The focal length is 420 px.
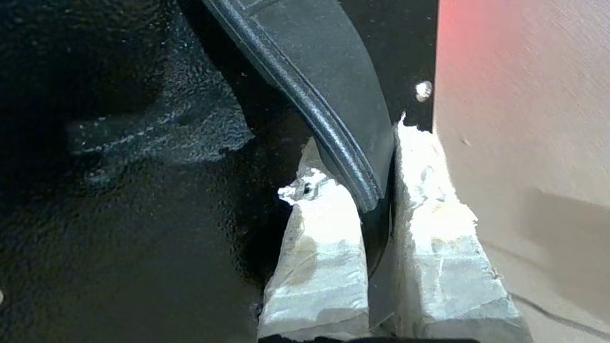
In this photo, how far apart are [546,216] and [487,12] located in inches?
8.56

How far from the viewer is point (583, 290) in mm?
439

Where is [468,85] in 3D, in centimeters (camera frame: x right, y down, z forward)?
(14.7, -7.7, 37.0)

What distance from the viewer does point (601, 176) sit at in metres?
0.325

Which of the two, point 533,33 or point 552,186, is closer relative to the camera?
point 533,33

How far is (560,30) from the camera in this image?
272 millimetres

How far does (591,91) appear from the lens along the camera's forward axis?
0.285 meters

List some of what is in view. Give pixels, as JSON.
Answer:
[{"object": "curved black ribbed plastic handle", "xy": [299, 63]}, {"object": "flat dark speckled case", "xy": [76, 141]}]

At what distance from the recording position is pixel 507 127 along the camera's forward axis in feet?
1.204

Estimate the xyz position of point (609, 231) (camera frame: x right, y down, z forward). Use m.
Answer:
(0.270, 0.053, 0.357)

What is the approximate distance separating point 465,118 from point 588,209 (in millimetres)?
135

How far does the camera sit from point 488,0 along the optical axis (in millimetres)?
298

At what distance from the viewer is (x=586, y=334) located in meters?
0.490

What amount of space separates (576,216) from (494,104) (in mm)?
133

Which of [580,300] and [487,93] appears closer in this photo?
[487,93]

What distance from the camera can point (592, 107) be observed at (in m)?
0.292
